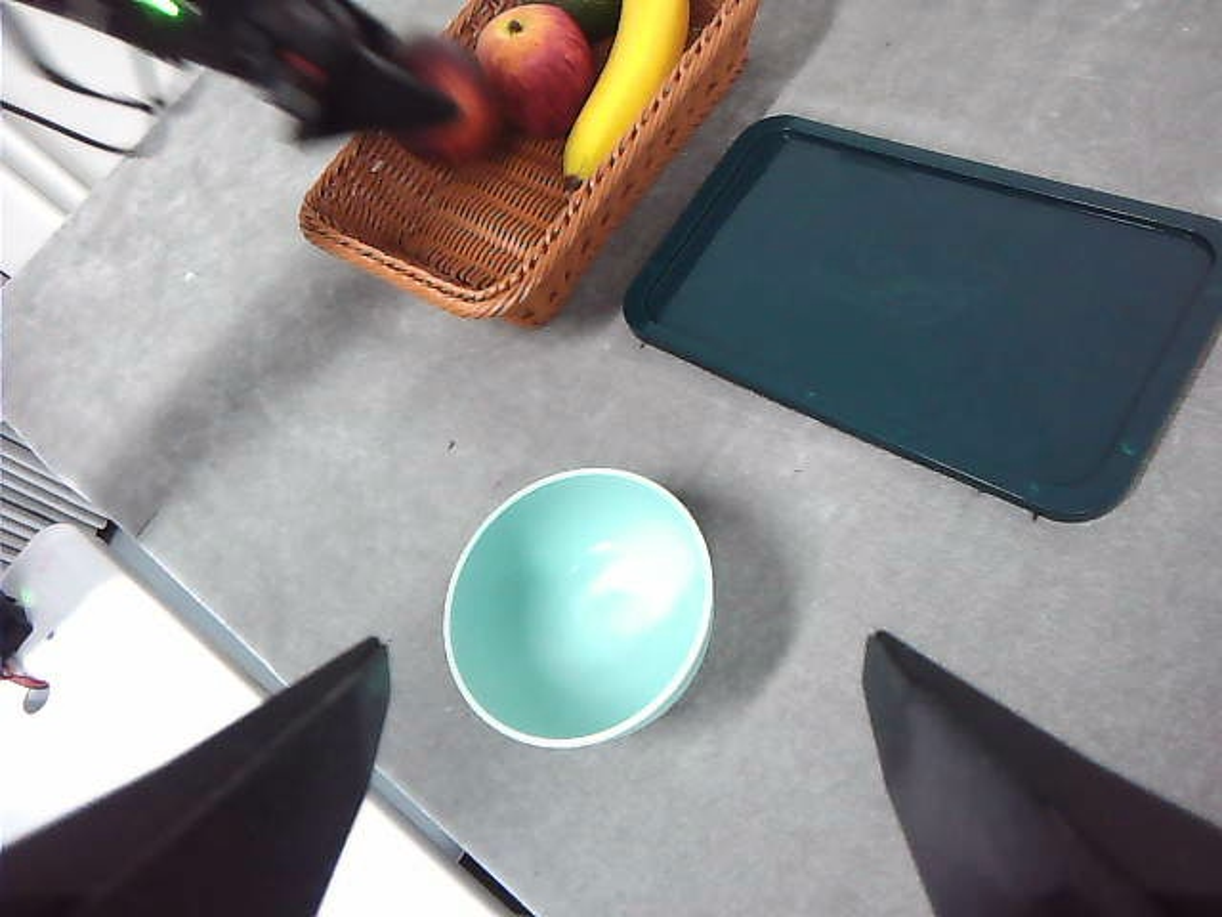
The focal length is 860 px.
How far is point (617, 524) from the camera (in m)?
0.408
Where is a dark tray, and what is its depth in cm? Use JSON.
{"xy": [938, 304], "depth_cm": 41.7}
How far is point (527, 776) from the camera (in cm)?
38.8
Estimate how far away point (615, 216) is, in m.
0.499
